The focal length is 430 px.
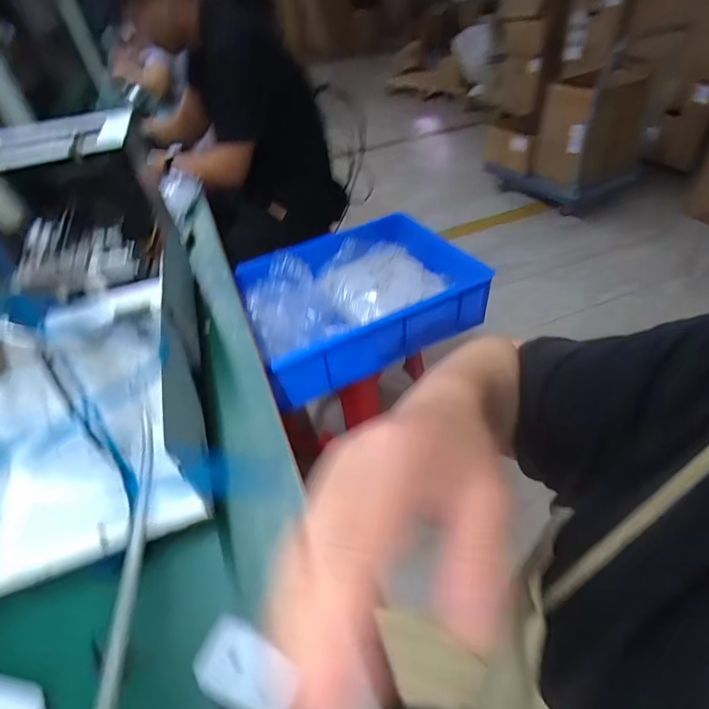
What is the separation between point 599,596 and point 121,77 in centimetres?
275.9

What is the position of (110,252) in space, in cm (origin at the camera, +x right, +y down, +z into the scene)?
(-28.6, -12.0, 50.4)

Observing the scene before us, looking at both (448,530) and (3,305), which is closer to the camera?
(448,530)

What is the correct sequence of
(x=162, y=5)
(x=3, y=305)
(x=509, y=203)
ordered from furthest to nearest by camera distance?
(x=509, y=203), (x=162, y=5), (x=3, y=305)

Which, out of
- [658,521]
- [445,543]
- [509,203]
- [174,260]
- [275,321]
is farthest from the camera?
[509,203]

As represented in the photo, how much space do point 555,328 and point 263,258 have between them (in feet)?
4.008

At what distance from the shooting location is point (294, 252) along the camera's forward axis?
3.288ft

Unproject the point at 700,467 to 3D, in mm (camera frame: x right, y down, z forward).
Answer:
(162, 53, 202)

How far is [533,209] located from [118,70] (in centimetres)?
217.7

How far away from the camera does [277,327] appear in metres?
0.919

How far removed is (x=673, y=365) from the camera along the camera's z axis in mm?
232

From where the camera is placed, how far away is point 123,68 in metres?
2.165

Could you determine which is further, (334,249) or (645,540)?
(334,249)

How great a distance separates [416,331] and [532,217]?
4.552 ft

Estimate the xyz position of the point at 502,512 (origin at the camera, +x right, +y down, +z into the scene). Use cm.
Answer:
(5.0, 5.3, 14.5)

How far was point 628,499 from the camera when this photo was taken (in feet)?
0.756

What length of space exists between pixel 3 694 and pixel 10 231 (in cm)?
51.5

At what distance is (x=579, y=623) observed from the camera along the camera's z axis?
0.224m

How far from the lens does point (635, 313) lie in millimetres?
1711

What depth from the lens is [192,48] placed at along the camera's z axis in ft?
3.746

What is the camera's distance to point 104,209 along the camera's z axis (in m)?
0.595

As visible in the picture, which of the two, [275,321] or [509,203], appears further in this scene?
[509,203]

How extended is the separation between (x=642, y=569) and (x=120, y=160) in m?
0.666
